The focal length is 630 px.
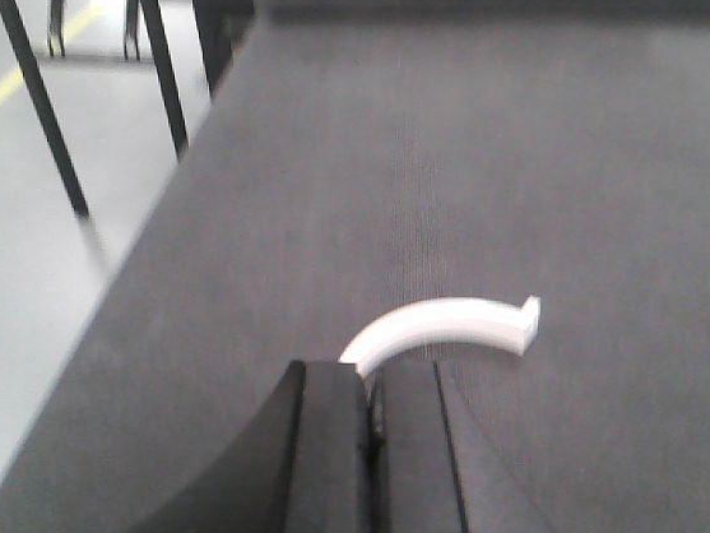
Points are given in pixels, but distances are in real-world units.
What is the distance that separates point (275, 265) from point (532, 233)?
0.690 ft

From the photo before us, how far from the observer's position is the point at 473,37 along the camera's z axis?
838 mm

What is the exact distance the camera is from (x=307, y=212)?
55.3 cm

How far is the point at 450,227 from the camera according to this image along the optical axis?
0.528 metres

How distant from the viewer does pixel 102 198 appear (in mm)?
1903

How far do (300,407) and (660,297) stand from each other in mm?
430

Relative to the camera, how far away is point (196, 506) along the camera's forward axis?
77mm

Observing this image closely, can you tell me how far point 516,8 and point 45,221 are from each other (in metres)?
1.488

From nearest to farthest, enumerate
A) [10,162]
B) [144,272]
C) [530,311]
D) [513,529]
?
[513,529]
[530,311]
[144,272]
[10,162]

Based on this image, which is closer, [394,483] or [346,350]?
[394,483]

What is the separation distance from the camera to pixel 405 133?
2.120 ft

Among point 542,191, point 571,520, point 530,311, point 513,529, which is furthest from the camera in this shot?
point 542,191

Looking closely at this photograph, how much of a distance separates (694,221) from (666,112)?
7.48 inches

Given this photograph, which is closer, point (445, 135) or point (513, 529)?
point (513, 529)

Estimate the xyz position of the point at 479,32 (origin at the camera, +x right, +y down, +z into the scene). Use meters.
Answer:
(0.171, -0.321, 0.849)

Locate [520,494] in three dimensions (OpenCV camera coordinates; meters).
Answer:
(0.020, 0.028, 0.080)

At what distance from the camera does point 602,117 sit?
2.160 feet

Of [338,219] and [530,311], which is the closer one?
[530,311]

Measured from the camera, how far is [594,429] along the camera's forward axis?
38.3 centimetres

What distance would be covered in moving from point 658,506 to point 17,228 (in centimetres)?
185.8

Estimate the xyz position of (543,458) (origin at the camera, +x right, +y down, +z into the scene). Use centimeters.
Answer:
(10.7, 10.9, 37.0)

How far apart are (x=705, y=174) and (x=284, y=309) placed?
40.5cm

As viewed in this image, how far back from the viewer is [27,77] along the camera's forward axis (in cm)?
153.9
